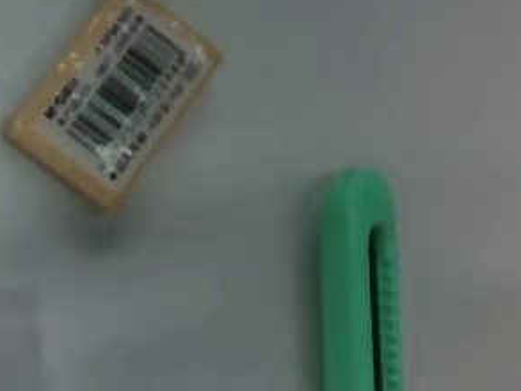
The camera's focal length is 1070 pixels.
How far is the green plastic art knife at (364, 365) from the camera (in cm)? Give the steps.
Physical size: about 1.3 cm
Edges: (325, 367), (401, 364)
Apparent size = sqrt((401 - 325)^2 + (367 - 364)^2) = 76 px
Depth = focal length * physical size / apparent size = 1070 * 1.3 / 76 = 18.3 cm
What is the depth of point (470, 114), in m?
0.19
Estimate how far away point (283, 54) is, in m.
0.19
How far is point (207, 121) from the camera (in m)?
0.18
